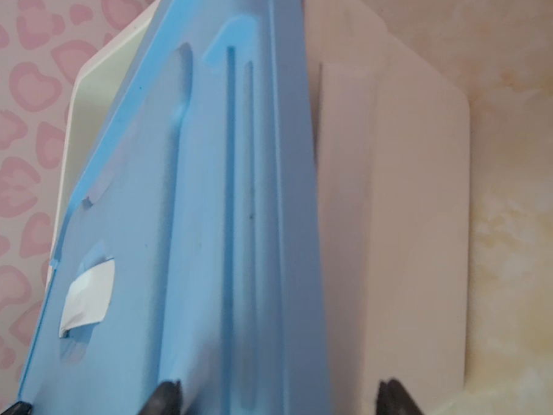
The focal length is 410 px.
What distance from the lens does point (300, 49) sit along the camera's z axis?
9.9 centimetres

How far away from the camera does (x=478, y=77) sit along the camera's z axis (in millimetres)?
253

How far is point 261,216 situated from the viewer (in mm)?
88

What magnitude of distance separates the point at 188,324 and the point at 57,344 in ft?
0.590

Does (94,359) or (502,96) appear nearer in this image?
(94,359)

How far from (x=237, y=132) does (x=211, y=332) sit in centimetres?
4.5

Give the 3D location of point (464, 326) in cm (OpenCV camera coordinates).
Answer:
(11.0, 6.4, 24.5)

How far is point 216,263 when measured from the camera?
9.6cm

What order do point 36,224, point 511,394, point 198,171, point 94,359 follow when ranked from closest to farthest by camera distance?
point 198,171 < point 94,359 < point 511,394 < point 36,224

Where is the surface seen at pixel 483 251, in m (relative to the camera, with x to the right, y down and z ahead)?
(0.122, 0.023, 0.244)

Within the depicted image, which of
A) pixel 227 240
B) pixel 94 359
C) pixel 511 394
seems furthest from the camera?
pixel 511 394

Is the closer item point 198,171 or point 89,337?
point 198,171

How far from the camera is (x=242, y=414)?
8.3cm

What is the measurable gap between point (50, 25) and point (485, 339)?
710 millimetres

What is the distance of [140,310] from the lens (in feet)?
0.450

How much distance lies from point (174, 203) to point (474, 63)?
217 mm

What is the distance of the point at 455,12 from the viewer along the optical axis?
268mm

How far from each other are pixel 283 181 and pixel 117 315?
0.101 metres

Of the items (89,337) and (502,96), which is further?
(502,96)

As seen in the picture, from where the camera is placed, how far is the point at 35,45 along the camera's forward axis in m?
0.629

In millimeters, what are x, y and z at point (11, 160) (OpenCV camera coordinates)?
(-411, -70, 633)

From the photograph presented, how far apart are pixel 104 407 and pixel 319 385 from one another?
0.109m

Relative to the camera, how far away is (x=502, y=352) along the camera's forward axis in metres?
0.234
